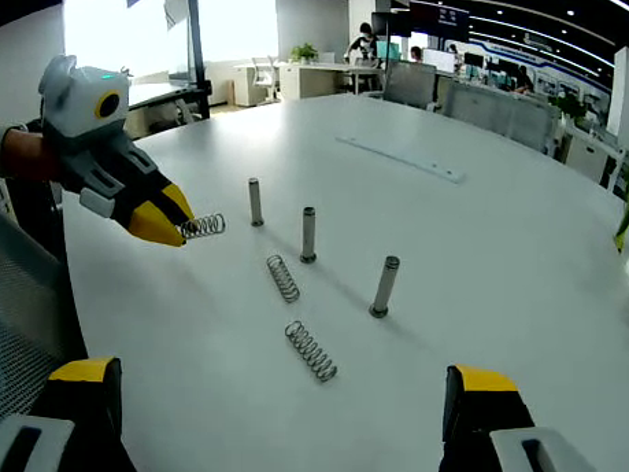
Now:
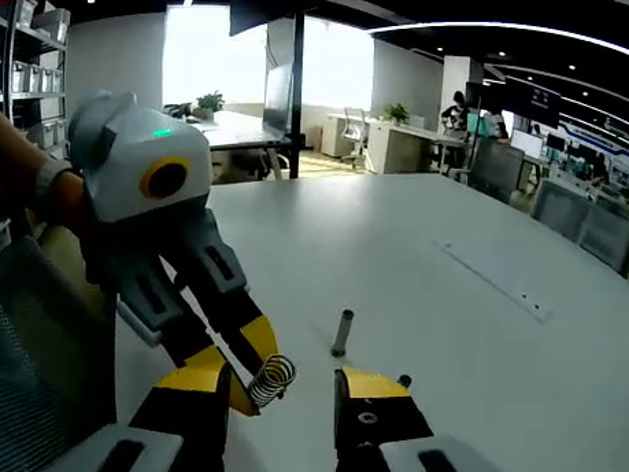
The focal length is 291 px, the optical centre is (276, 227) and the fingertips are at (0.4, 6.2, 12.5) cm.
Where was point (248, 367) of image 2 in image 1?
[174, 216]
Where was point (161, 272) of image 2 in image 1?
[105, 167]
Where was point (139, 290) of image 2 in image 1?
[95, 177]
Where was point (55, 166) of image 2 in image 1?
[4, 127]
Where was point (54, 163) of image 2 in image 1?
[2, 126]
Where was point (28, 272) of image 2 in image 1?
out of view
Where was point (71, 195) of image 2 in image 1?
[22, 144]
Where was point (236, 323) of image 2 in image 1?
[159, 188]
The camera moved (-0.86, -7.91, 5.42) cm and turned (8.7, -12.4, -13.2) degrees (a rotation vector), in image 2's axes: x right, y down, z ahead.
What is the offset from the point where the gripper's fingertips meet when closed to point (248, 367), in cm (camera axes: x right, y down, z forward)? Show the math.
Same point in image 1: (174, 216)
Lens distortion: too large to triangulate
Estimated depth ≈ 15.8 cm
Right of the camera ≈ -1.6 cm
Down from the camera ≈ 8.3 cm
Offset = (right, down, depth) - fingertips = (-1.6, 8.3, 15.8) - (0.4, 6.2, 12.5) = (-2.0, 2.1, 3.3) cm
Between the fingers? no
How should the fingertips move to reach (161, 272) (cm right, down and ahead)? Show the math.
Same point in image 1: (105, 167)
Lens distortion: too large to triangulate
Estimated depth ≈ 16.1 cm
Right of the camera ≈ -6.8 cm
Down from the camera ≈ 2.7 cm
Offset = (right, down, depth) - fingertips = (-6.8, 2.7, 16.1) - (0.4, 6.2, 12.5) = (-7.2, -3.5, 3.6) cm
Between the fingers? no
